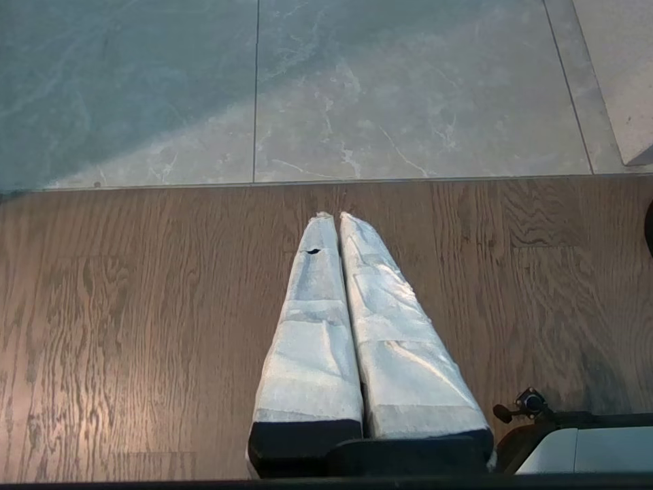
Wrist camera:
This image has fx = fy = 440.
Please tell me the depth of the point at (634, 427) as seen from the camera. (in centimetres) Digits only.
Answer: 44.1
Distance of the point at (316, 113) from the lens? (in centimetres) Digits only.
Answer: 85.2
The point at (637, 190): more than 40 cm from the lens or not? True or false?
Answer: True.
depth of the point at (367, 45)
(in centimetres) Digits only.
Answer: 91.9
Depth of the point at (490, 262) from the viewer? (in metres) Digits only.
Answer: 0.755
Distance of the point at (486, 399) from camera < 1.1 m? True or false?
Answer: True.
